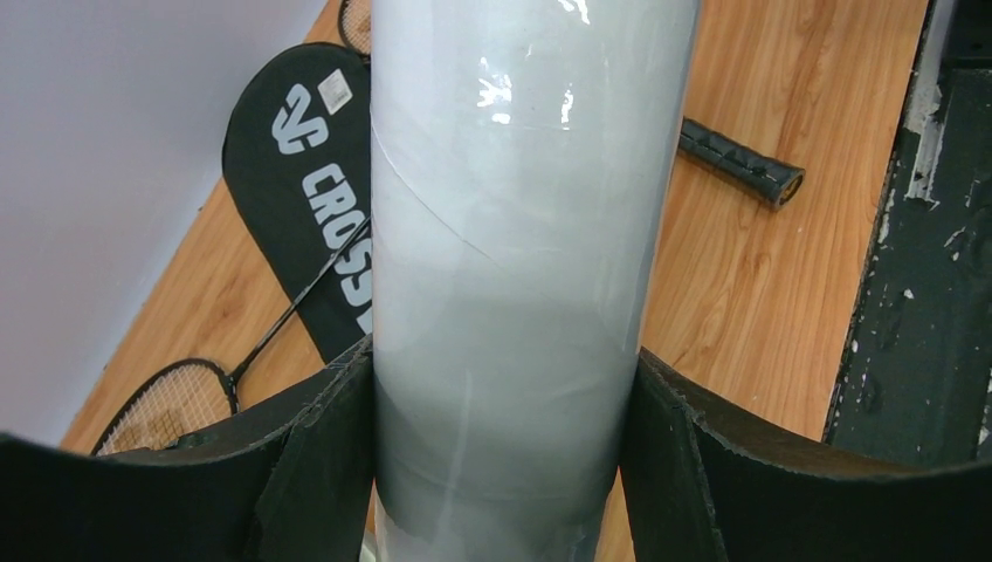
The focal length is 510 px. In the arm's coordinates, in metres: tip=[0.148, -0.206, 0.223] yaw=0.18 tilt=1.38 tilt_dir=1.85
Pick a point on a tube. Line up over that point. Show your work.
Tube: pixel (528, 88)
Going straight down, the gripper lands at: (500, 345)
Gap right in the picture: about 0.040 m
Gap up in the picture: about 0.010 m
Picture right, in the arm's axes = (cos(yaw), sin(yaw)) = (cos(0.18), sin(0.18)) = (0.984, 0.179)
Picture up, in the arm's axes = (-sin(yaw), cos(yaw)) = (-0.179, 0.984)
Move = gap right * picture right + gap up * picture up = 0.040 * (0.984, 0.179) + 0.010 * (-0.179, 0.984) = (0.038, 0.017) m
Target = tip + move = (0.148, -0.206) + (0.038, 0.017) = (0.186, -0.189) m
Length of the move = sqrt(0.038^2 + 0.017^2) = 0.042 m
Lined up before moving (within 0.02 m)? 0.042 >= 0.02, so no
